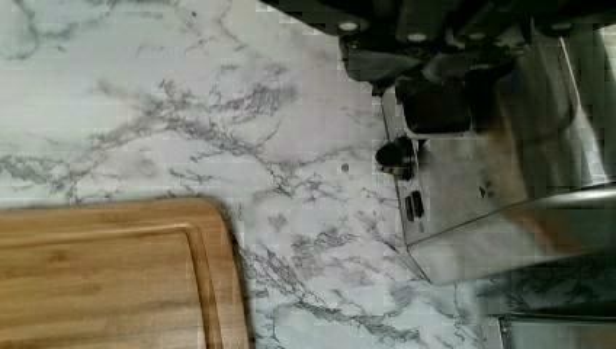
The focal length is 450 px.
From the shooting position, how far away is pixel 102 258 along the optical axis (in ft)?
0.948

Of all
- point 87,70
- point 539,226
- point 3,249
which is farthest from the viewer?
point 87,70

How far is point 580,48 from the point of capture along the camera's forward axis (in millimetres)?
164

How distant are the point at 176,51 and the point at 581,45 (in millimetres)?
282

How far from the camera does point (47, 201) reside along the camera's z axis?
0.314m

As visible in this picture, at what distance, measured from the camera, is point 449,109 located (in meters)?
0.188

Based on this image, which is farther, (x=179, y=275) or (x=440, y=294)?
(x=440, y=294)

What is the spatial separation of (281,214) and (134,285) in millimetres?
106

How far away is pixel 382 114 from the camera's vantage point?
350mm

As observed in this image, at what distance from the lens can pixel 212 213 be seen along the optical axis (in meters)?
0.302

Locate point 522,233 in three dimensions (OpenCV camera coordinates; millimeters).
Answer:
(83, 25, 179)

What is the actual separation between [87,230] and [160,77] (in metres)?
0.125

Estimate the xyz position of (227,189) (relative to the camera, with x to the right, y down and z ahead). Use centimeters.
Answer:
(-6.4, 1.4, 32.5)

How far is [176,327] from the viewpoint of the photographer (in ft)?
0.922

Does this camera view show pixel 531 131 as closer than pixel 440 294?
Yes

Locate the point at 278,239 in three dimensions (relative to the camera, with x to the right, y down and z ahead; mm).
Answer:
(-26, 49, 319)

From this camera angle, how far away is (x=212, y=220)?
0.300 meters

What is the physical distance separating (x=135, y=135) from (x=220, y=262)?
0.117m

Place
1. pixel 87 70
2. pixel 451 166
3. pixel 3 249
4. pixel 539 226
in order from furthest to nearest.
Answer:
pixel 87 70
pixel 3 249
pixel 451 166
pixel 539 226

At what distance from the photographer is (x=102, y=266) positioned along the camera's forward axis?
0.943 feet

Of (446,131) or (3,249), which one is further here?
(3,249)

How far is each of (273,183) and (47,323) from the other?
16.7 centimetres

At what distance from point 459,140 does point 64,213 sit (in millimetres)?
251
